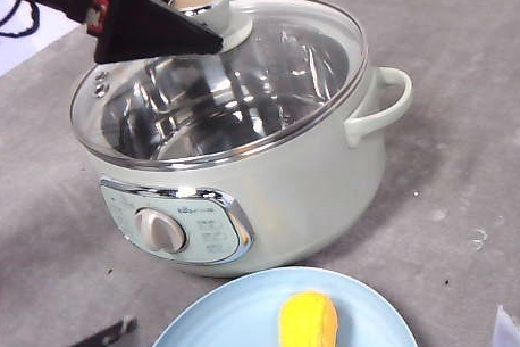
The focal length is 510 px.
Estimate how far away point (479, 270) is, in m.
0.40
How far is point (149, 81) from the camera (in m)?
0.46
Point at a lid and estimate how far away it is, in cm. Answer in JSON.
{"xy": [195, 109], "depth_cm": 49.2}
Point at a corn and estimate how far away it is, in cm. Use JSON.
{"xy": [307, 322], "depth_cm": 35.1}
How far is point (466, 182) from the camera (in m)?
0.46
